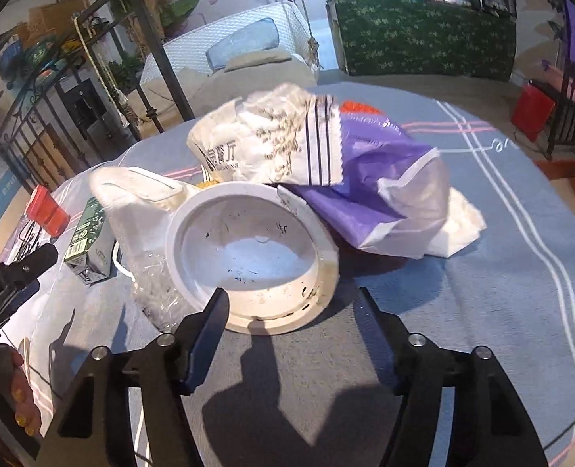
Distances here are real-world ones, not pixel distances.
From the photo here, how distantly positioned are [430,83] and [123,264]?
2.108m

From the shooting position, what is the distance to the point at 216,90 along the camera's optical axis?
1077 mm

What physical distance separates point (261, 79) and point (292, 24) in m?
0.604

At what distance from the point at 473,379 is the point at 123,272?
0.278m

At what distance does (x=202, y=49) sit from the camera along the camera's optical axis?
4.065ft

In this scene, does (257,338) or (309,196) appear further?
(257,338)

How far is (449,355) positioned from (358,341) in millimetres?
64

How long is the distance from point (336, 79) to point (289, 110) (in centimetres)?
206.1

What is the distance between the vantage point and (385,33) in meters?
1.319

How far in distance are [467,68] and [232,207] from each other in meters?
2.524

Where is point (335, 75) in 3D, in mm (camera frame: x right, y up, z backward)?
(409, 1379, -1784)

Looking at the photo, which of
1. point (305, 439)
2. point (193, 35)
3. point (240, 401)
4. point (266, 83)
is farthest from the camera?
point (193, 35)

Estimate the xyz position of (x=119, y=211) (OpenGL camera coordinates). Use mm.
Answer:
(-102, 13, -123)

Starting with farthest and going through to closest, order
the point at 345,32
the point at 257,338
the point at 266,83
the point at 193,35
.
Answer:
the point at 345,32, the point at 193,35, the point at 266,83, the point at 257,338

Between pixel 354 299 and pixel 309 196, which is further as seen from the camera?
pixel 354 299

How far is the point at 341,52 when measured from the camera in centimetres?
161.4

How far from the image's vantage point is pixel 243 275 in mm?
140

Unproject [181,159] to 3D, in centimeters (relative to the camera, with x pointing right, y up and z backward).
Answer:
(-16.2, 11.3, -33.6)

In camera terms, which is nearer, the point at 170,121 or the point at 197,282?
the point at 197,282

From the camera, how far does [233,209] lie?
0.397 feet

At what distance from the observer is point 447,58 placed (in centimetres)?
134.3

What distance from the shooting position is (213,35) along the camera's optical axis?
1.178m

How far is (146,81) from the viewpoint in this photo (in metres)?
1.239
